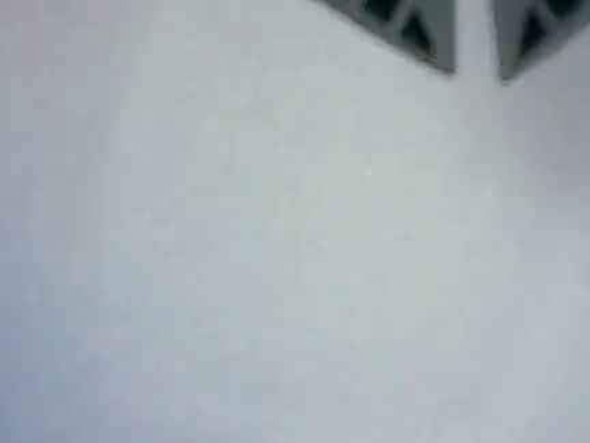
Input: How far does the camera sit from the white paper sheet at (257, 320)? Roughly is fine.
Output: about 154 mm
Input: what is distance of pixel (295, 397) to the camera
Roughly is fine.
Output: about 154 mm
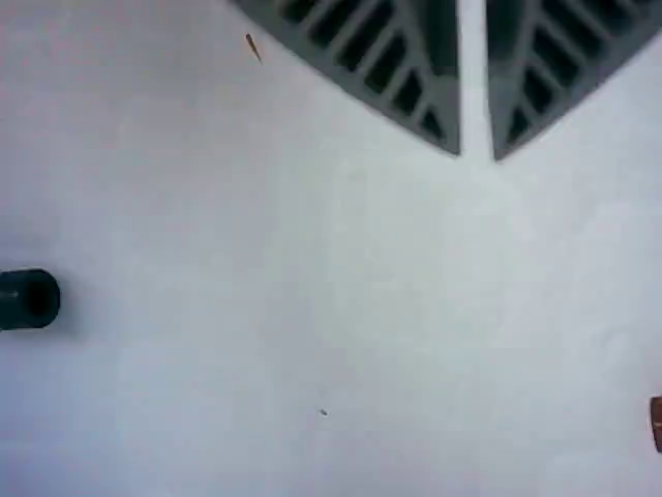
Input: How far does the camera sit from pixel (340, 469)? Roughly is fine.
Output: about 240 mm
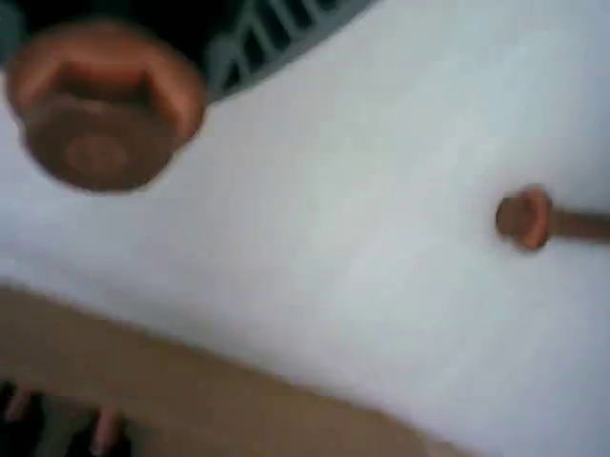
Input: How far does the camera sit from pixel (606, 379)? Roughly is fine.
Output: about 224 mm
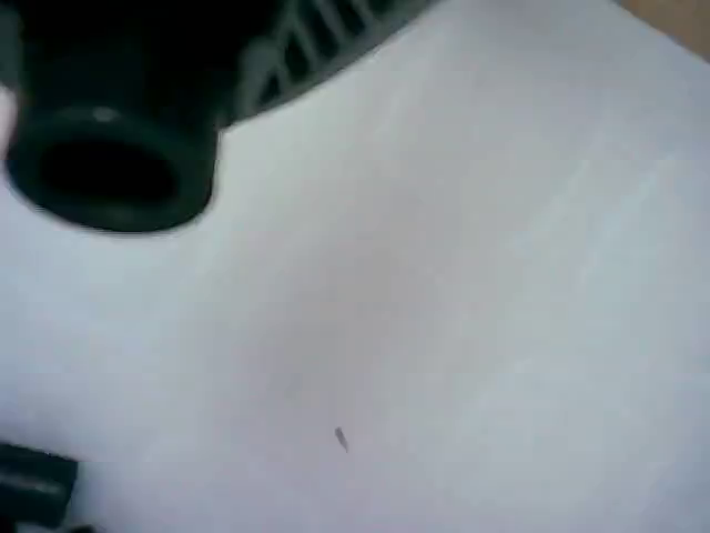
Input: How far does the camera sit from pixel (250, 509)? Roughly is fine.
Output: about 256 mm
